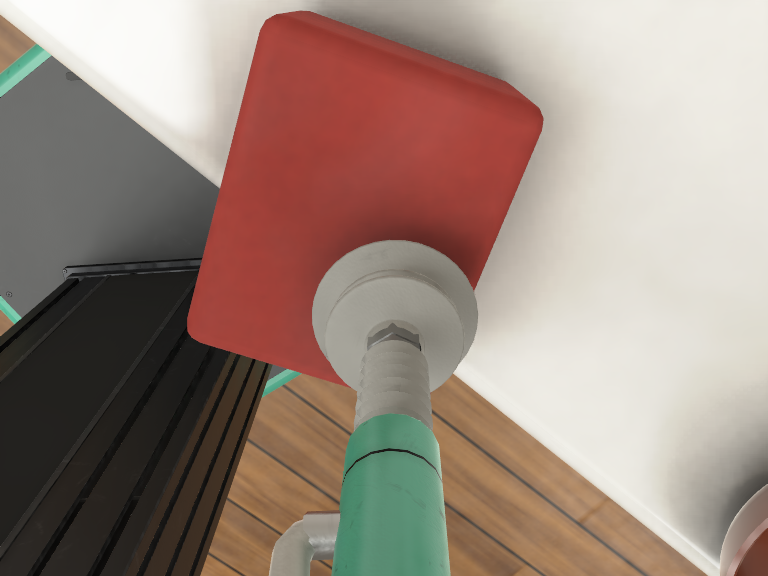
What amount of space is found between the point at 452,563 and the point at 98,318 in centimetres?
96.5

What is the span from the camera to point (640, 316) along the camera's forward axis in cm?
27.2

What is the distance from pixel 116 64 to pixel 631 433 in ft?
0.800

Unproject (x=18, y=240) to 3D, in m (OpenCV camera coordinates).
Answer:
(-0.485, -0.063, 0.933)

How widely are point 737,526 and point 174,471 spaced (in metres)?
0.388

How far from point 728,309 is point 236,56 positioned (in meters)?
0.205

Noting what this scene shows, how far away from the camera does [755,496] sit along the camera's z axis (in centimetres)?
28.3

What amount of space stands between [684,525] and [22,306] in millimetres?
917

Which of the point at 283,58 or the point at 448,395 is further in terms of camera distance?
the point at 448,395

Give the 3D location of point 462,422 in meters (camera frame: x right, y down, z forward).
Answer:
(0.147, 0.253, 1.320)

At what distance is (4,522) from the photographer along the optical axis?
1.583 ft

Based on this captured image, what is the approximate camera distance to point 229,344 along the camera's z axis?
214 millimetres

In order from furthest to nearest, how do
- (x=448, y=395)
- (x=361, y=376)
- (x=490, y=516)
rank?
(x=490, y=516), (x=448, y=395), (x=361, y=376)

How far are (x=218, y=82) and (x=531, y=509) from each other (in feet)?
4.293

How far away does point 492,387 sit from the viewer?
28.7 centimetres

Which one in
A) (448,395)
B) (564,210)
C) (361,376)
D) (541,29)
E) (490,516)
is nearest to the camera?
(361,376)

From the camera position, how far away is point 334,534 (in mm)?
112

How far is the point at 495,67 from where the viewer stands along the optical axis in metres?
0.238

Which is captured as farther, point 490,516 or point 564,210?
point 490,516

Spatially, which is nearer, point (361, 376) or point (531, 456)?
point (361, 376)

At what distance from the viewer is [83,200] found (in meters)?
0.909

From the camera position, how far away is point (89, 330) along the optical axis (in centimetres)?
77.0

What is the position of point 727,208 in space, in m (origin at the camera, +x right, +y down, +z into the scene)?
(0.125, -0.029, 0.255)
